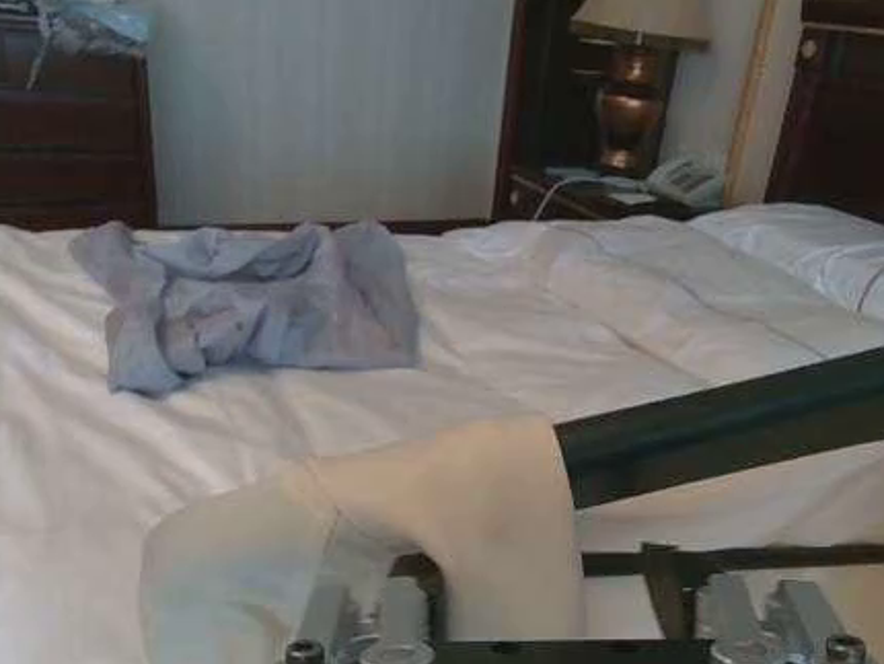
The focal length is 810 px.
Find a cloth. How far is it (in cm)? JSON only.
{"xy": [317, 297], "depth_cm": 111.8}
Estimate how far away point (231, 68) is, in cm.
320.4
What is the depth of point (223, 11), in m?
3.106
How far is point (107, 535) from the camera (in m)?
0.693
